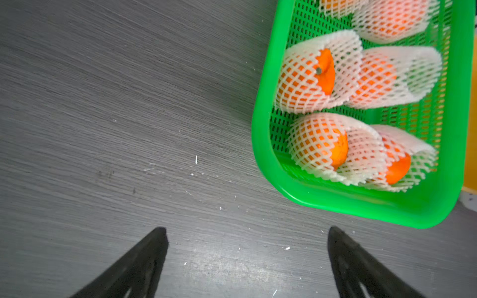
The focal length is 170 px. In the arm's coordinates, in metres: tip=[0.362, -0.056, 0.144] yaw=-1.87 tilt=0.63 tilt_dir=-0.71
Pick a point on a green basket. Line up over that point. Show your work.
Green basket: pixel (262, 116)
Going straight down, the gripper lands at: (216, 195)
Error right in the image: about 0.024 m
Error up in the image: about 0.073 m
Image right, in the arm's axes = (cos(yaw), sin(yaw)) = (cos(-1.87), sin(-1.87)) = (-0.295, -0.956)
Image up, in the arm's axes = (-sin(yaw), cos(yaw)) = (0.956, -0.295)
Move = error right * image right + error up * image up = 0.024 * (-0.295, -0.956) + 0.073 * (0.956, -0.295) = (0.063, -0.044) m
Goal = tip + move = (0.362, -0.056) + (0.063, -0.044) = (0.425, -0.100) m
Length of the move = sqrt(0.063^2 + (-0.044)^2) = 0.077 m
Lined up before moving (within 0.02 m)? 0.077 >= 0.02, so no
